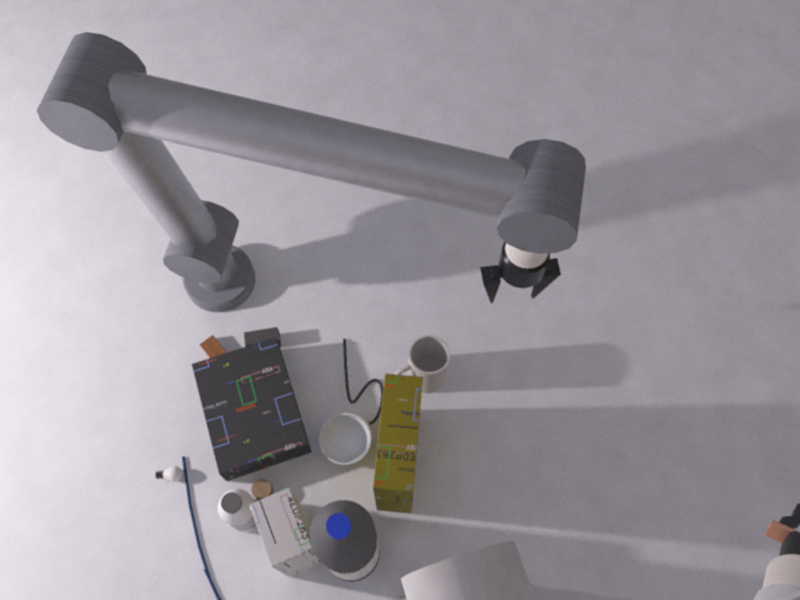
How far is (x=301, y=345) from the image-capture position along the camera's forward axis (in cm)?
136.1

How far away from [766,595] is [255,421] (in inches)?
30.48

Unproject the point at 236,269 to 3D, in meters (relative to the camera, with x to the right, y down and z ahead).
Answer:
(-0.296, -0.055, 1.373)

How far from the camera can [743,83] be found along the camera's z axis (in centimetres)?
160.6

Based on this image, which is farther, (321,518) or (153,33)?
(153,33)

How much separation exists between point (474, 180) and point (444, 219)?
0.560 meters

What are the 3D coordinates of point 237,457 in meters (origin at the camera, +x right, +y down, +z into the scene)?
(-0.261, 0.253, 1.218)

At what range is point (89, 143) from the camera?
0.952 metres

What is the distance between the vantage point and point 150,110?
908 millimetres

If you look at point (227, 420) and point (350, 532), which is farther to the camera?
point (227, 420)

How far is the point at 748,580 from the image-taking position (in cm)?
119.7

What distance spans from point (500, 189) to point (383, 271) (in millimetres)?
541

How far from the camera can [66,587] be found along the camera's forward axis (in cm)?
119.3

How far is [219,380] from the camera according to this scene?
127.1 cm

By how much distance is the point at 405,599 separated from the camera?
99.8 cm

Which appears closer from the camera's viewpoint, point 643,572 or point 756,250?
point 643,572

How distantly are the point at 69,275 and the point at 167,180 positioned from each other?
46.6cm
